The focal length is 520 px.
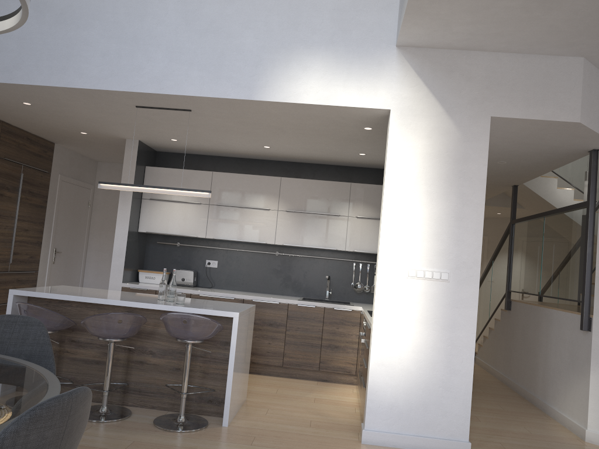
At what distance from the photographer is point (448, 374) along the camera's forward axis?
3788 millimetres

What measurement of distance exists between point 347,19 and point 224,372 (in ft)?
9.63

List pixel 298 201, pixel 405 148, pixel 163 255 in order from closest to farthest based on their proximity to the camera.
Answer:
1. pixel 405 148
2. pixel 298 201
3. pixel 163 255

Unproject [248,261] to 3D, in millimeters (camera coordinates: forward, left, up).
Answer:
(6379, 622, -457)

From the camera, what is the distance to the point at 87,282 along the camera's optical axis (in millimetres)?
7739

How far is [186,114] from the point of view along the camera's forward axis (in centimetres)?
469

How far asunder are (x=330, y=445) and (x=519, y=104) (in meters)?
2.87

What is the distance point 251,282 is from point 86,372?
8.19 feet

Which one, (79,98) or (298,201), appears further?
(298,201)

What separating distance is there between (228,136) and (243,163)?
3.62ft

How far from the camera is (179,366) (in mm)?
4136

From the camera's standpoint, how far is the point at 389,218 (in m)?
3.91

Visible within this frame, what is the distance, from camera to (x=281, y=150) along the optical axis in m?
5.83

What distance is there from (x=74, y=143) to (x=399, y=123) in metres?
4.47

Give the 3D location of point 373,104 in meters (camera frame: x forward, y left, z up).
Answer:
(3.99, -0.57, 0.92)

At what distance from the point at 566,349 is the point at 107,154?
6.03 meters

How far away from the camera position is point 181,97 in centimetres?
416

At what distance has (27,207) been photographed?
621cm

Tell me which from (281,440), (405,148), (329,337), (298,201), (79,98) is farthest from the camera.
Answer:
(298,201)

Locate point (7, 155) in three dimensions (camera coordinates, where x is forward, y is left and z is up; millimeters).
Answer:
(5765, 3247, 764)

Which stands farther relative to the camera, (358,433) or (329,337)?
(329,337)

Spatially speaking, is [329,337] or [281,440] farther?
[329,337]

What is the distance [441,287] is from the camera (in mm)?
3839
